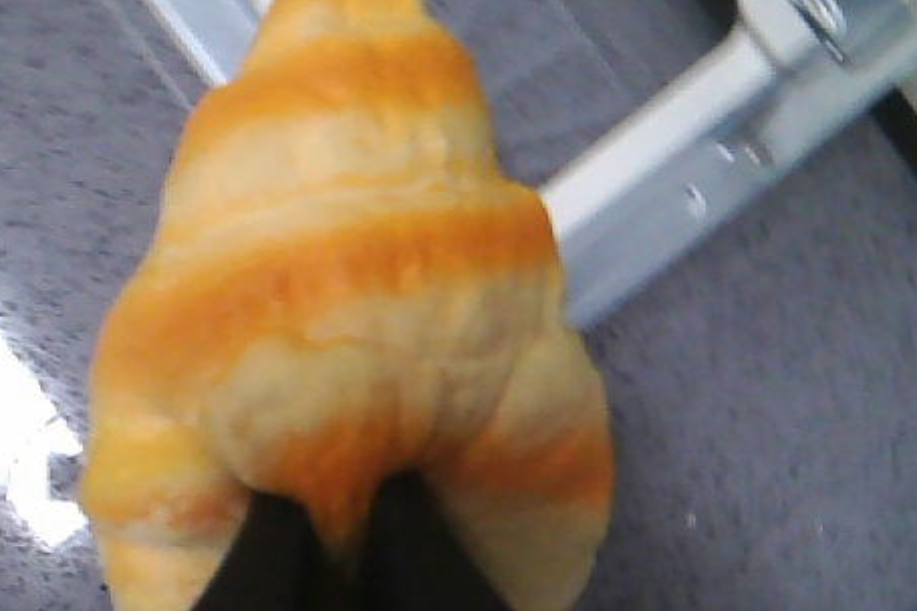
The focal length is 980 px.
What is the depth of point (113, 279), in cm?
27.2
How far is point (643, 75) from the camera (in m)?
0.301
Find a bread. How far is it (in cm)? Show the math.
Position in the image: (337, 319)
Edges: (89, 449), (560, 296)
Size in pixels = sqrt((560 - 89)**2 + (449 - 296)**2) = 495 px
Actual size ~ 6.2 cm
Depth = focal length * actual size / size in pixels = 980 * 6.2 / 495 = 12.3 cm
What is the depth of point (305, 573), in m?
0.094
